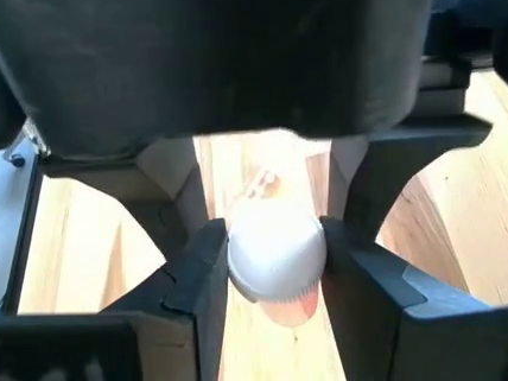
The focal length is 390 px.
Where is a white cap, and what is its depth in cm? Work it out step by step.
Location: (277, 243)
Edge pixels: (277, 199), (277, 300)
Size in the image = 300 − 199 = 101 px
Real size ≈ 2.5 cm
Depth = focal length × real size ÷ size in the image = 390 × 2.5 ÷ 101 = 9.7 cm
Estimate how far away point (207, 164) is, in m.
0.378
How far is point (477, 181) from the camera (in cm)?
27.5
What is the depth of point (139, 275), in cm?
35.1
